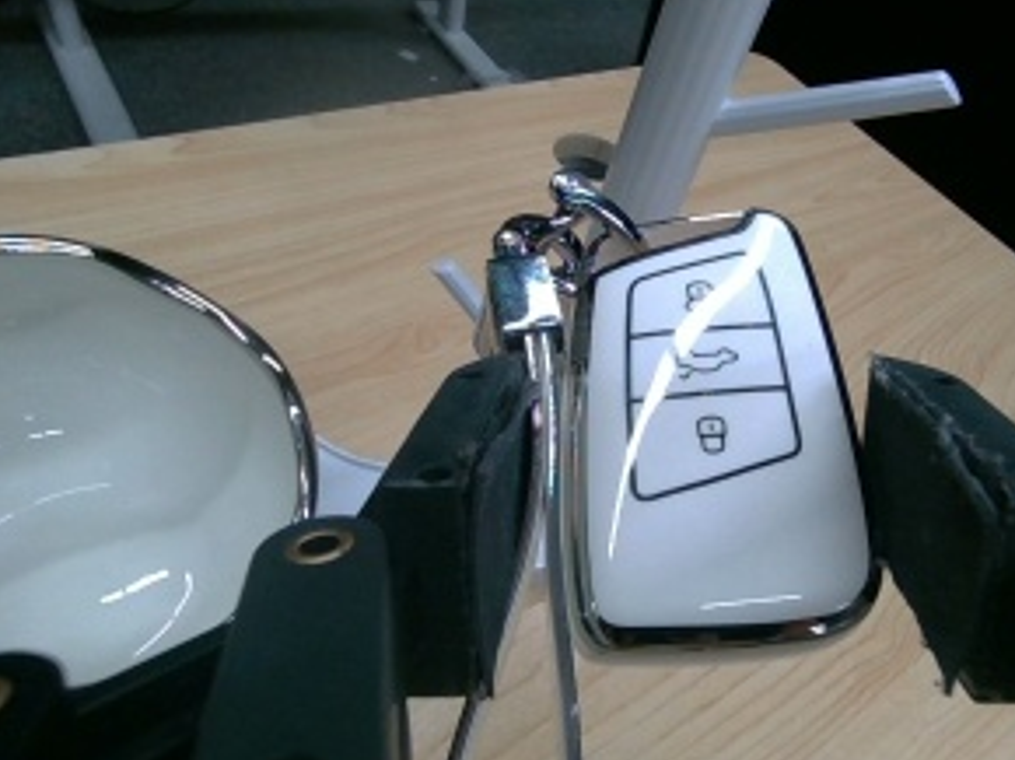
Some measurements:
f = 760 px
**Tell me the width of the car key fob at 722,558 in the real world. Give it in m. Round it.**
0.04m, roughly.

